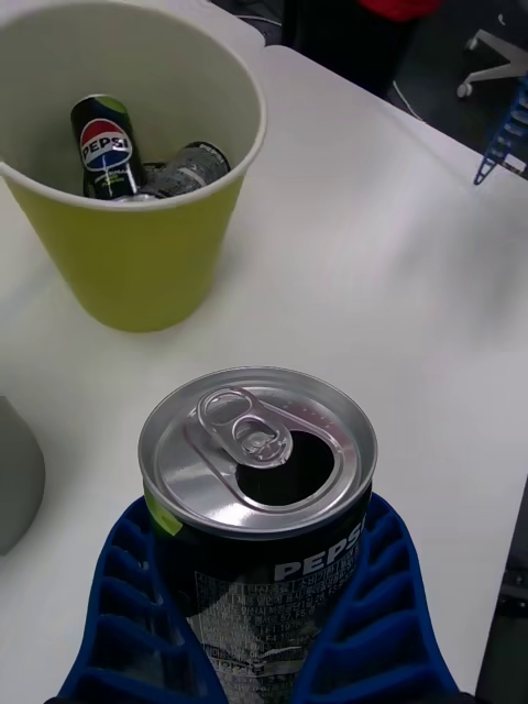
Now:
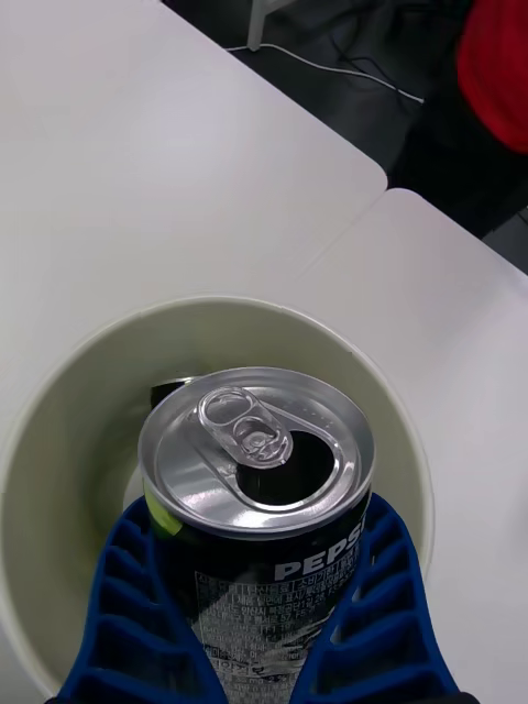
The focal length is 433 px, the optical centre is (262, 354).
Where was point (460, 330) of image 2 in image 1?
[337, 142]
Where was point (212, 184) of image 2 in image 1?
hidden
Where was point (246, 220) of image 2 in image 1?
hidden
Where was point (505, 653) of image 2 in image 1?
[391, 347]
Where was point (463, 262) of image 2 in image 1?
[336, 95]
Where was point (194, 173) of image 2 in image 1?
hidden
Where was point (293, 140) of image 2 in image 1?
[178, 11]
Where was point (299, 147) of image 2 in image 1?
[185, 17]
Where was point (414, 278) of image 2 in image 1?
[295, 108]
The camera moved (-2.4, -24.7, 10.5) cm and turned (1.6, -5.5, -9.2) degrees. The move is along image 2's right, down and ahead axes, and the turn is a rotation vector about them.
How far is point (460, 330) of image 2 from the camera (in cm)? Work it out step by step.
Same point in image 1: (337, 142)
Lens distortion: small
Corrected for the turn = (337, 142) rotated by (-1.6, 5.5, 9.2) degrees = (412, 170)
Shift in y = 170 - 330 = -160 px
Pixels from centre = 170 - 354 = -184 px
Depth = (focal length × move down - pixels from centre × move ahead) / shift = (433 × (-24.7) - (-184) × 10.5) / (-160) = (-10695.1 - (-1932)) / (-160) = -8763.1 / (-160) = 54.8 cm
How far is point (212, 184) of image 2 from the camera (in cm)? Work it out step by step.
Same point in image 1: hidden, so can't triangulate
Estimated depth ≈ 56.9 cm
